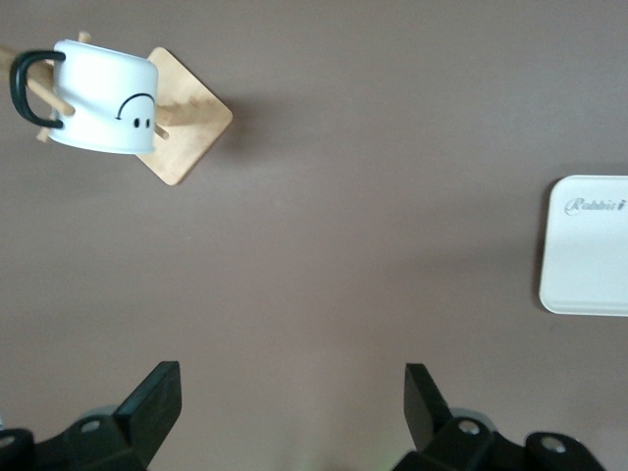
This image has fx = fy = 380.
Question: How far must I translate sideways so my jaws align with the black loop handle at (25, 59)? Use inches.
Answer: left by 8.4 in

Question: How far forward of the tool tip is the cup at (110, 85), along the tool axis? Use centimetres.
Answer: 16.9 cm

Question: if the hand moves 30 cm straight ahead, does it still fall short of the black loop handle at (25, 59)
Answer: no

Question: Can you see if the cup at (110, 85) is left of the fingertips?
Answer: yes

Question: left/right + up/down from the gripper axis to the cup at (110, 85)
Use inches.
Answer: left by 6.5 in, up by 7.0 in

